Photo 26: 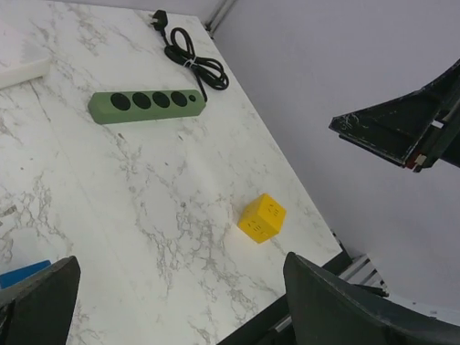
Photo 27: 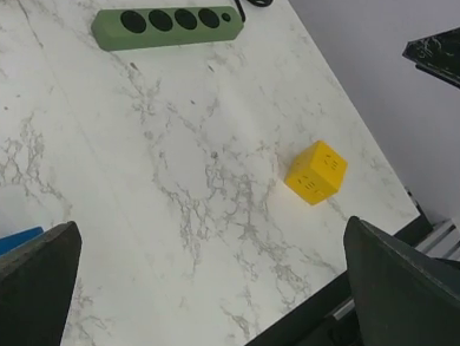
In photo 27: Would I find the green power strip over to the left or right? left
